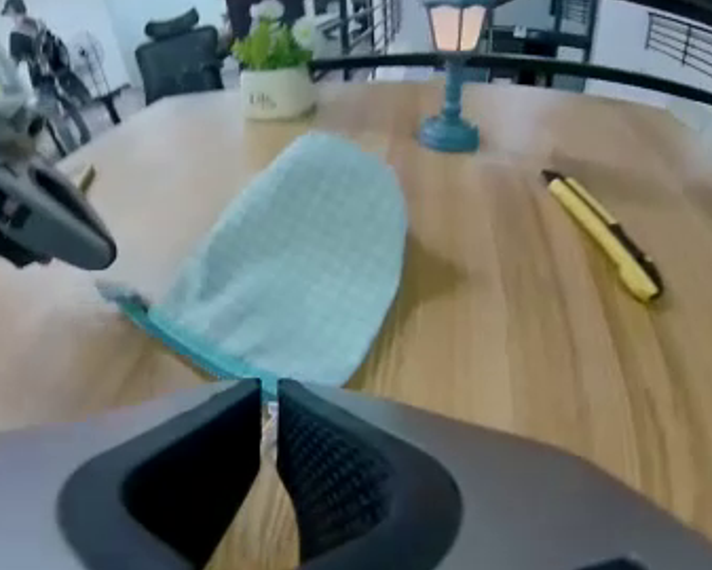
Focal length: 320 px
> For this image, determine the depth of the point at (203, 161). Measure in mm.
351 millimeters
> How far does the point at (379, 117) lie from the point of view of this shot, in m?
0.423 meters
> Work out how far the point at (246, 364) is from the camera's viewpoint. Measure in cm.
17.6 centimeters
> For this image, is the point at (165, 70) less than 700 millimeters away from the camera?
No
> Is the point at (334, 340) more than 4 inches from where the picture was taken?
Yes
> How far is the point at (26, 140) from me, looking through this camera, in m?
0.128 meters
